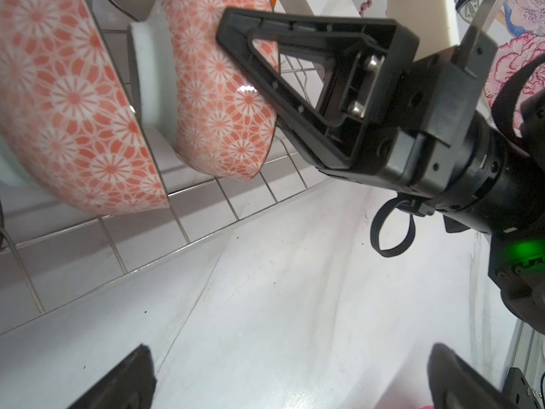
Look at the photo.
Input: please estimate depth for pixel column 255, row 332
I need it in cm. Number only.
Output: 23.2
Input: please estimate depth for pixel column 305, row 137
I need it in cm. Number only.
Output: 13.6
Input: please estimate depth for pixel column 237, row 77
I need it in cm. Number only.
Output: 13.4
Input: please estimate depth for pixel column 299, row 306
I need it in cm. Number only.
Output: 25.9
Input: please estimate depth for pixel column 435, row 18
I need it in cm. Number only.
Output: 13.0
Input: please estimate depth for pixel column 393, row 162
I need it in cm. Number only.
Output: 10.9
